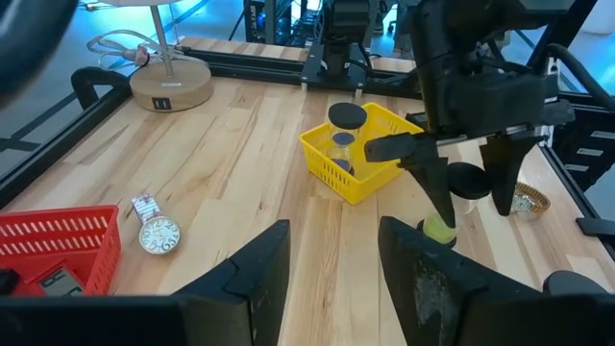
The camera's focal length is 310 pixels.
- the yellow basket located at (385,124) distance from viewpoint: 0.468 metres.
- the black cap located at (347,113)_width: 0.045 metres.
